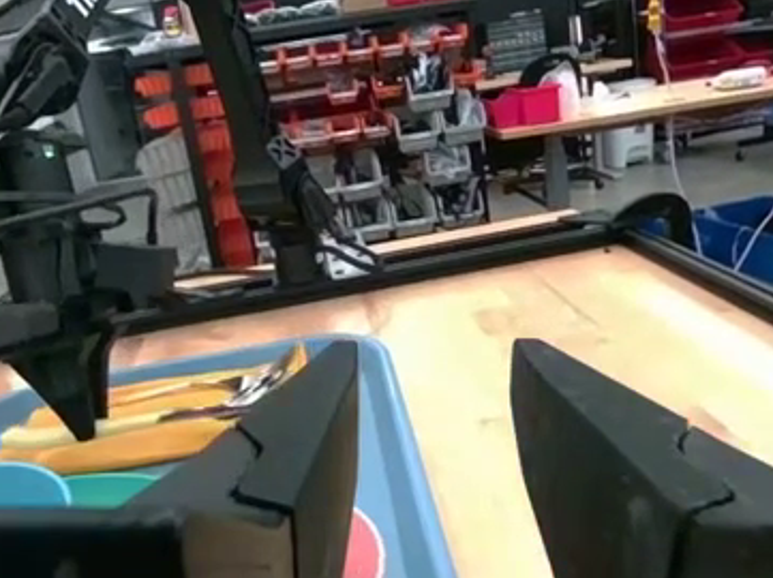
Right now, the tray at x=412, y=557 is 27.1cm from the gripper tips.
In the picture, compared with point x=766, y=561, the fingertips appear higher.
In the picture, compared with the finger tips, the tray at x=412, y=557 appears lower.
